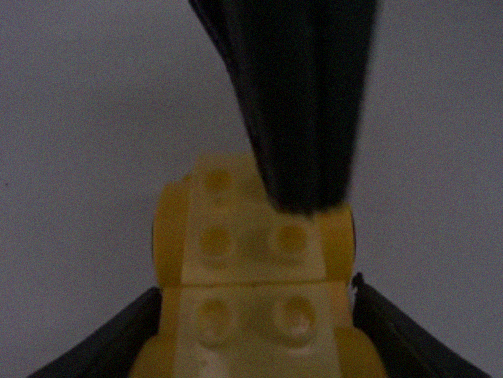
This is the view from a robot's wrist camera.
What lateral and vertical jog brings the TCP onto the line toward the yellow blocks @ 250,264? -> left by 0.2 centimeters, up by 3.2 centimeters
